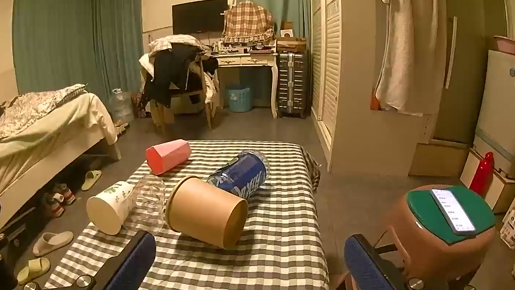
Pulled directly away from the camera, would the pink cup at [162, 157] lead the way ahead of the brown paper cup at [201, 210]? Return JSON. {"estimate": "yes"}
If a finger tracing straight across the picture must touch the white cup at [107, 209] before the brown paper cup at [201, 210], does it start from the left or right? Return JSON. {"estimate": "left"}
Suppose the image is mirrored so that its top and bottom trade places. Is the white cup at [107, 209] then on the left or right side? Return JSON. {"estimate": "left"}
